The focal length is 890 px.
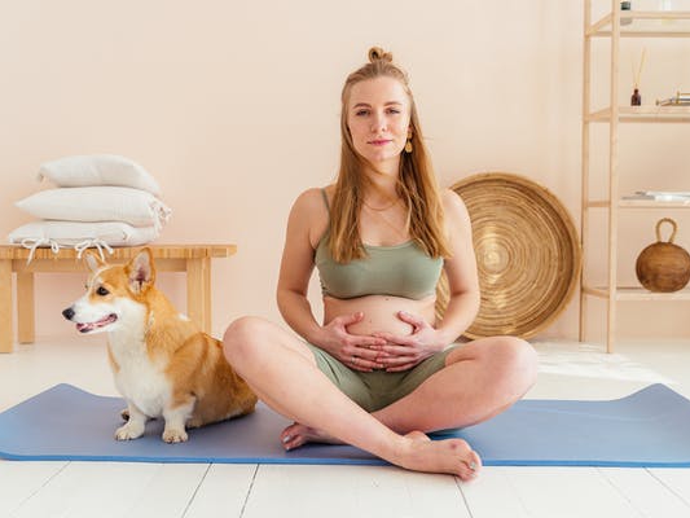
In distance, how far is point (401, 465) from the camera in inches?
62.1

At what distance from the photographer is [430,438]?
1806mm

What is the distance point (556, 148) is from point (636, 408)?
1.57m

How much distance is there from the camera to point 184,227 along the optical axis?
11.2 feet

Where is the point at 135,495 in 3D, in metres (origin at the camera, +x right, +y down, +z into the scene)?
(-0.34, 0.39, 1.46)

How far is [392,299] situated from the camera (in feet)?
6.07

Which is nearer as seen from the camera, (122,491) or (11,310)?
(122,491)

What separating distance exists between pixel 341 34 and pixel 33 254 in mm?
1380

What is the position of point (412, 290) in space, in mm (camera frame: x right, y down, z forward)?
(140, 66, 1859)

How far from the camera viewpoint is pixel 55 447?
1717 mm

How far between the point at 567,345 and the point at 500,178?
2.18ft

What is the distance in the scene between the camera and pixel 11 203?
3433 millimetres

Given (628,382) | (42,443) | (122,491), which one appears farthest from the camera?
(628,382)

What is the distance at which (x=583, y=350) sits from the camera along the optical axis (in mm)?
3158

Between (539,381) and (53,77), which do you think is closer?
(539,381)

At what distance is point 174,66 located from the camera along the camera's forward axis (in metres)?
3.38

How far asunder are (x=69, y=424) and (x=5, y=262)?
134cm

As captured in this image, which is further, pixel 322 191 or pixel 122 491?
pixel 322 191

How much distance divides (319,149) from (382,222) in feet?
5.00

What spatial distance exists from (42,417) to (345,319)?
705 mm

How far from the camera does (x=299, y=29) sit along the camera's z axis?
3.37 meters

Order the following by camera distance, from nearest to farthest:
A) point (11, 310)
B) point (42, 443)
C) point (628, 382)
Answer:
point (42, 443)
point (628, 382)
point (11, 310)

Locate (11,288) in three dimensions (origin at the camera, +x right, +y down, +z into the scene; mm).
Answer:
(-1154, 101, 3081)
